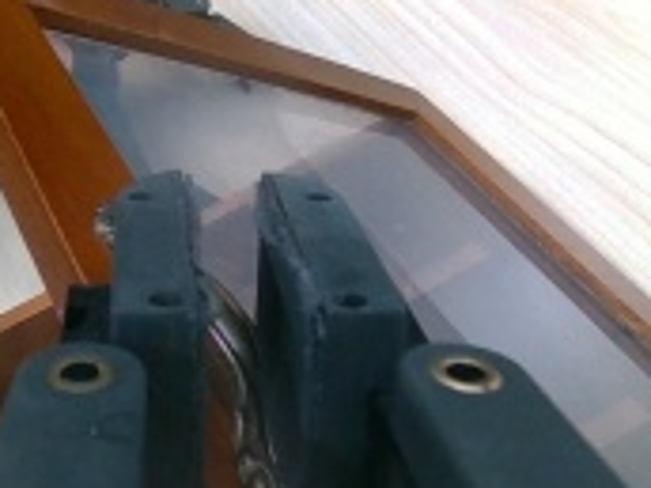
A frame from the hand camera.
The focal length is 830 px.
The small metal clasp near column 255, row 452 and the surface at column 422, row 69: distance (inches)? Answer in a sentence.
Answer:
In the real scene, the small metal clasp near column 255, row 452 and the surface at column 422, row 69 are separated by 13.1 inches, point to point.
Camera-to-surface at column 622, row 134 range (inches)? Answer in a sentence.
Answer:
From where the picture was taken, the surface at column 622, row 134 is about 14.8 inches away.
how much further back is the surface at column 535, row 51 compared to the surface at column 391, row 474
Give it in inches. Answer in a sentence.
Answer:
The front-to-back separation from the surface at column 391, row 474 back to the surface at column 535, row 51 is 12.9 inches.
